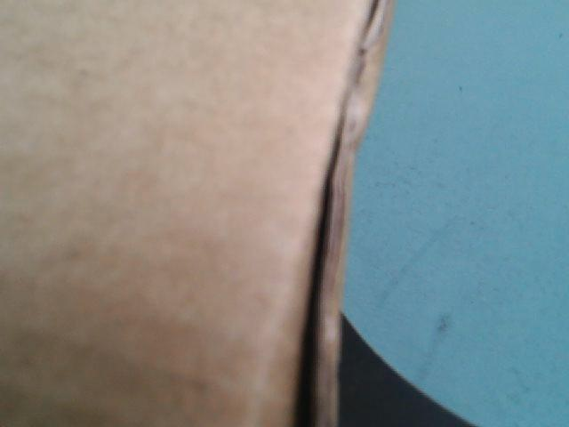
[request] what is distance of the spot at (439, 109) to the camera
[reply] approx. 10.3 in
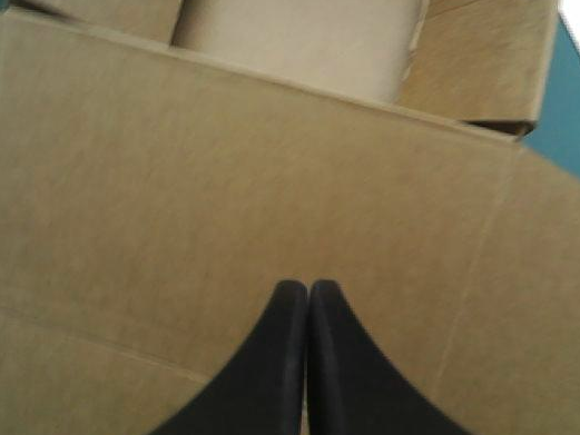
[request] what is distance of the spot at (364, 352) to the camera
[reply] approx. 3.6 in
